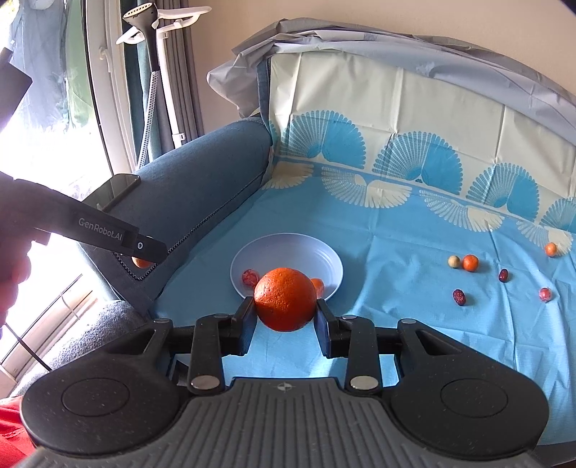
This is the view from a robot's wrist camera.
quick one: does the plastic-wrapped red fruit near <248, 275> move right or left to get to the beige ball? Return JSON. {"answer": "right"}
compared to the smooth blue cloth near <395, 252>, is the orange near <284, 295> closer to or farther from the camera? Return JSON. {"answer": "closer"}
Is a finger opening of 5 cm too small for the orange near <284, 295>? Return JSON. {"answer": false}
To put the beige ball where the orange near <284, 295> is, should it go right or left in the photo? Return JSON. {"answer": "left"}
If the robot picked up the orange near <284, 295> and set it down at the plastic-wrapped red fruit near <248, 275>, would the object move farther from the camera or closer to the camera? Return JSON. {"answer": "farther"}
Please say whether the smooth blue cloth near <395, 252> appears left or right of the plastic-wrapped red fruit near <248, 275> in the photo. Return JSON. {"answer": "right"}
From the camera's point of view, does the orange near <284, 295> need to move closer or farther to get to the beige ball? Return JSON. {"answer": "farther"}
